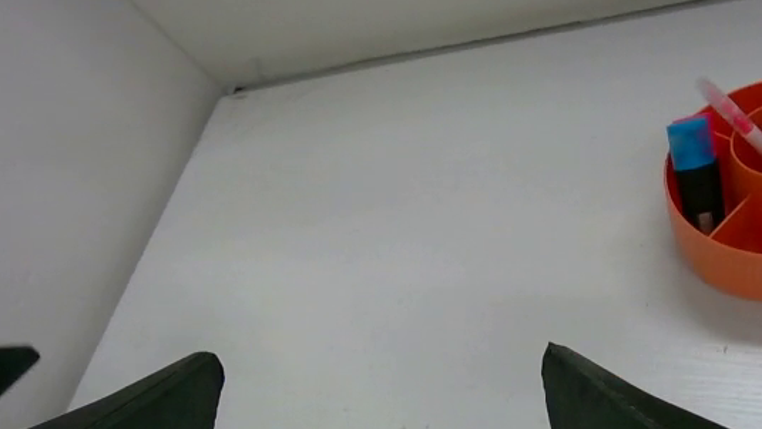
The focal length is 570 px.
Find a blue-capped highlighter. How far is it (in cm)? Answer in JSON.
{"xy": [692, 170], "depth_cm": 39.4}
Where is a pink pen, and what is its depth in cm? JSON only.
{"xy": [739, 121], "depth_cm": 35.6}
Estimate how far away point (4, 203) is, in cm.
73.6
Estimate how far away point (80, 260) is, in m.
0.821
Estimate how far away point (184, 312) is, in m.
0.746
